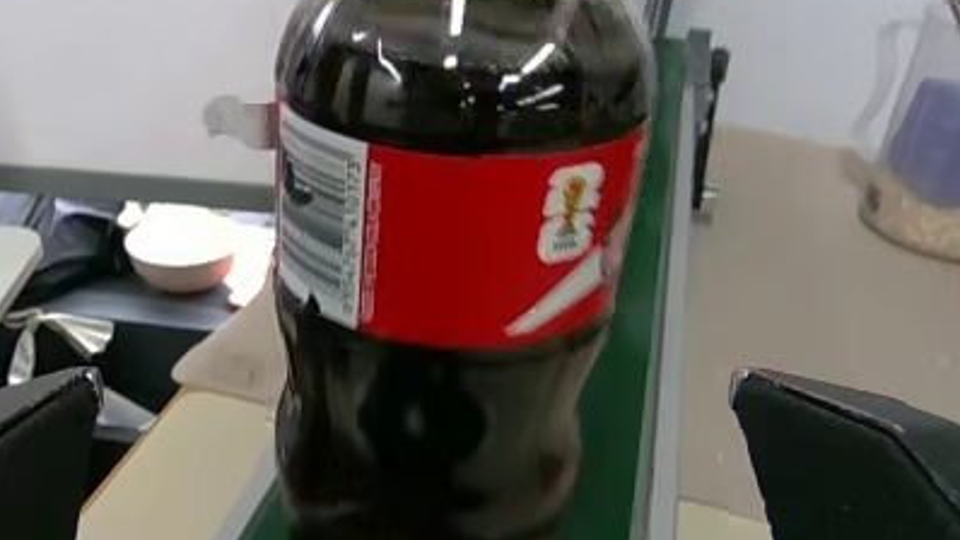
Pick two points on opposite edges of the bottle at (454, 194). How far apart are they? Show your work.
Actual size ≈ 6.2 cm
Edges: (278, 194), (635, 194)
Apparent size = 635 - 278 = 357 px
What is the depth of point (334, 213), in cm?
15.8
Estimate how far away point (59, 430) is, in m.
0.091
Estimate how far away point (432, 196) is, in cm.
15.0
